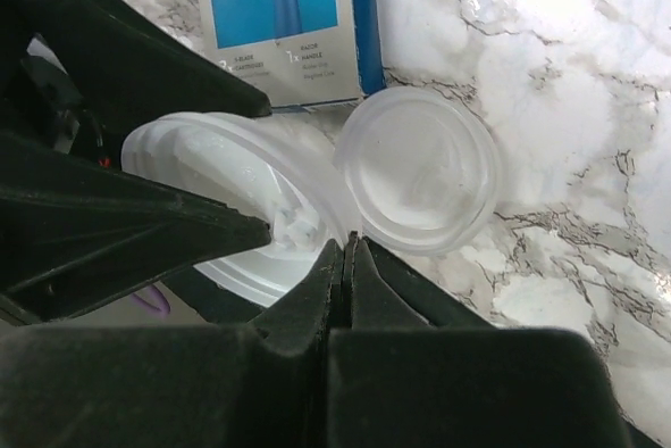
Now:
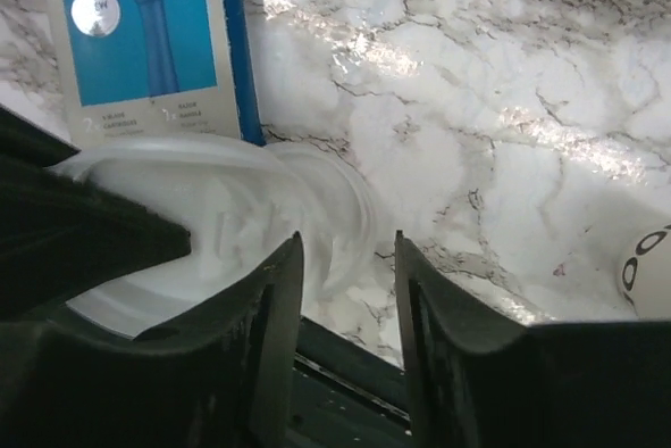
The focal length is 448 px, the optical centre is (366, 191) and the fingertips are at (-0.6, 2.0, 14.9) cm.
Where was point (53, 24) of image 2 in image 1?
out of view
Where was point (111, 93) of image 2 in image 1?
[242, 35]
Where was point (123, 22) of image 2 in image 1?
out of view
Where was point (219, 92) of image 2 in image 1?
[340, 33]
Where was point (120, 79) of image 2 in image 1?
[250, 21]
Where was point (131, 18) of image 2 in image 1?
out of view
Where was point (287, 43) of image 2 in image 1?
out of view
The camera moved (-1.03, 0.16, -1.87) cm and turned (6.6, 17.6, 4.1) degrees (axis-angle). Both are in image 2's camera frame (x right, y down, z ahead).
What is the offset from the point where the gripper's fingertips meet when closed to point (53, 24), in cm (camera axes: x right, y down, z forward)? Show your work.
In image 1: out of view, so can't triangulate
Depth by eye: about 26.7 cm
Right of the camera: about -18.9 cm
Down from the camera: about -10.1 cm
From the fingertips = (right, down, depth) - fingertips = (-18.9, -10.1, 26.7) - (-0.6, 2.0, 14.9) = (-18.3, -12.1, 11.8) cm
Between the fingers? no
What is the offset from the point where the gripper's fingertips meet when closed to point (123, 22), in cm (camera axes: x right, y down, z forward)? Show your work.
In image 1: out of view, so can't triangulate
Depth by eye: about 26.5 cm
Right of the camera: about -14.6 cm
Down from the camera: about -10.1 cm
From the fingertips = (right, down, depth) - fingertips = (-14.6, -10.1, 26.5) - (-0.6, 2.0, 14.9) = (-14.0, -12.1, 11.6) cm
Between the fingers? no
